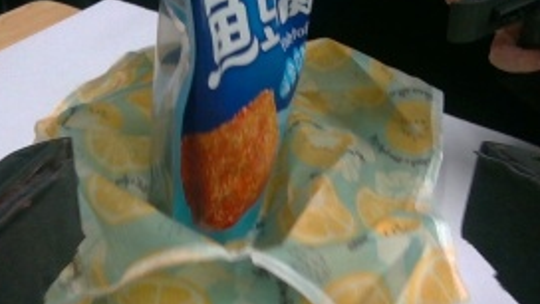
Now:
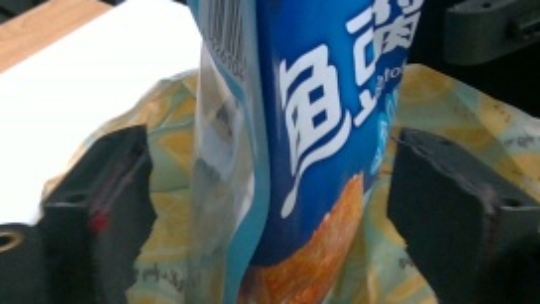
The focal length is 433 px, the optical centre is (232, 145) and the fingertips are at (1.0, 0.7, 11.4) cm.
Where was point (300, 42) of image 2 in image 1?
out of view
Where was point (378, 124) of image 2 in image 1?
[286, 63]
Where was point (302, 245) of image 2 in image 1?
[226, 120]
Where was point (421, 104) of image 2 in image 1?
[332, 72]
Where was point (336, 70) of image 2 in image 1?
[245, 6]
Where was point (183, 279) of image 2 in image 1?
[147, 184]
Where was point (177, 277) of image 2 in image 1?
[142, 183]
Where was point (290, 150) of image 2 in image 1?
[214, 47]
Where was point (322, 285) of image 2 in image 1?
[249, 178]
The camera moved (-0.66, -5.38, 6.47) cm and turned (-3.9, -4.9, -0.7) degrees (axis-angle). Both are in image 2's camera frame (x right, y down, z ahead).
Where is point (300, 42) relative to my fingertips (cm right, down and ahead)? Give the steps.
Same point in image 1: out of view, so can't triangulate
Estimated depth ≈ 10.7 cm
Right of the camera = (x - centre x) × depth / focal length = (300 - 232) × 10.7 / 433 = 1.7 cm
Down from the camera = (y - centre y) × depth / focal length = (42 - 145) × 10.7 / 433 = -2.5 cm
From the fingertips = (right, down, depth) - fingertips = (1.7, -2.5, 10.7) - (1.0, 0.7, 11.4) = (0.7, -3.2, -0.7) cm
Would closing now pinch that exact spot? no
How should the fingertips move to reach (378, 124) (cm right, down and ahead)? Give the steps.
Same point in image 1: (286, 63)
Lens distortion: small
With the camera's turn undone = (286, 63) rotated by (3.9, 4.9, 0.7) degrees = (326, 31)
Disparity in y = 31 - 124 = -93 px
Pixels from centre = 31 - 145 = -114 px
Depth = (focal length × move down - pixels from centre × move ahead) / disparity = (433 × (-5.38) - (-114) × 6.47) / (-93) = (-2329.54 - (-737.58)) / (-93) = -1591.96 / (-93) = 17.1 cm
Right of the camera = (x - centre x) × depth / focal length = (378 - 232) × 17.1 / 433 = 5.8 cm
Down from the camera = (y - centre y) × depth / focal length = (124 - 145) × 17.1 / 433 = -0.8 cm
From the fingertips = (right, down, depth) - fingertips = (5.8, -0.8, 17.1) - (1.0, 0.7, 11.4) = (4.8, -1.5, 5.7) cm
Would closing now pinch that exact spot? no
